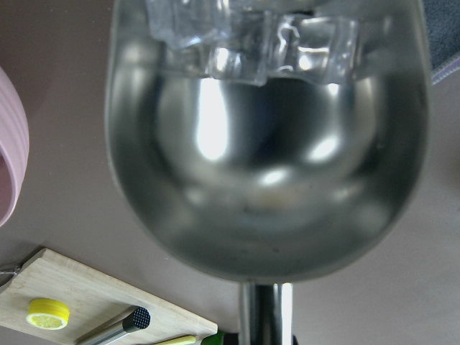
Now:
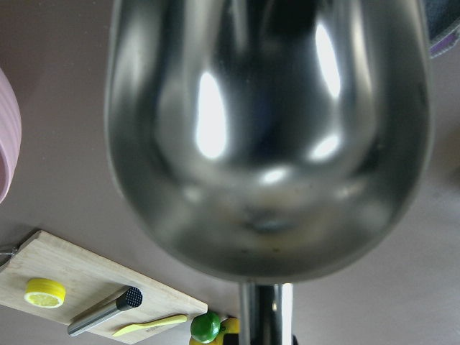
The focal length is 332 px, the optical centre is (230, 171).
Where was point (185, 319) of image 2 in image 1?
[194, 340]
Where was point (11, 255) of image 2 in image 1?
[13, 274]
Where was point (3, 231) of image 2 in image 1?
[6, 249]
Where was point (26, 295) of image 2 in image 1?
[28, 316]
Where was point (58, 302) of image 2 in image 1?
[61, 324]
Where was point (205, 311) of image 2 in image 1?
[215, 332]
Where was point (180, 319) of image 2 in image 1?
[188, 340]
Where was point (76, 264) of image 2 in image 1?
[81, 283]
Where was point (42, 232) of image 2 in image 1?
[47, 250]
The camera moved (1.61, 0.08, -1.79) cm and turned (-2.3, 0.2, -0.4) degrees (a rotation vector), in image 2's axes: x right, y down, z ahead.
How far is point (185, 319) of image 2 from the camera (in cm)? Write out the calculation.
Same point in image 1: (194, 340)
Lens distortion: small
With the camera's turn undone = (194, 340) rotated by (2.3, -0.2, 0.4) degrees = (192, 323)
Disparity in x = 192 - 185 = 7 px, too small to triangulate
Estimated depth ~ 61.7 cm
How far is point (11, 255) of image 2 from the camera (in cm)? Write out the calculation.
Same point in image 1: (13, 274)
Lens distortion: small
With the camera's turn undone = (13, 274) rotated by (2.3, -0.2, 0.4) degrees = (13, 258)
Disparity in y = 258 - 255 = 3 px, too small to triangulate
Estimated depth ~ 48.7 cm
